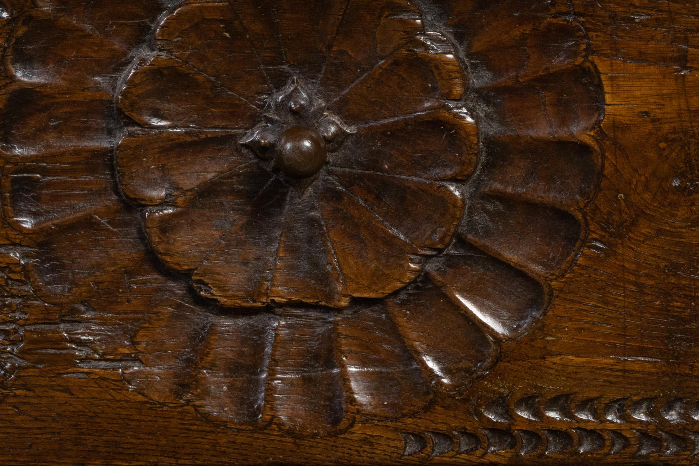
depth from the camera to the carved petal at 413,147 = 498 mm
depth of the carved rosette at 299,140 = 484 mm
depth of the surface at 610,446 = 511 mm
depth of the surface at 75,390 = 507 mm
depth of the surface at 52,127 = 497 mm
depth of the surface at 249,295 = 503 mm
